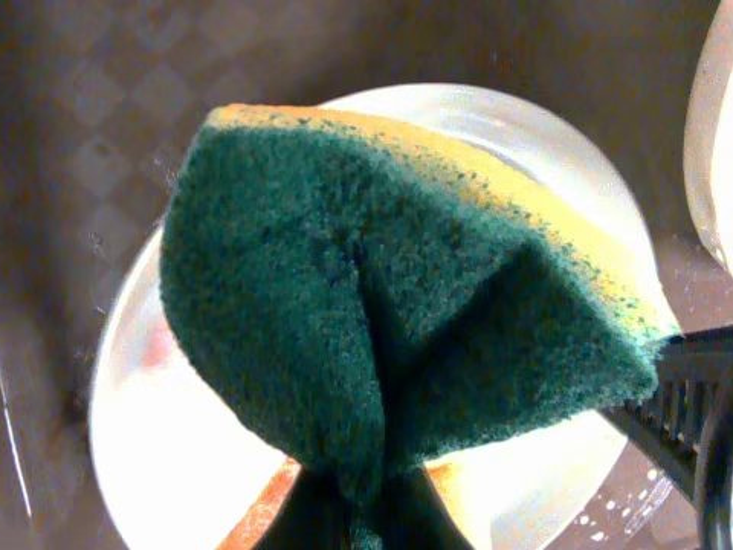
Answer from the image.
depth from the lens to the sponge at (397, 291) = 3 inches
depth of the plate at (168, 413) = 6 inches
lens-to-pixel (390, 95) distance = 6 inches
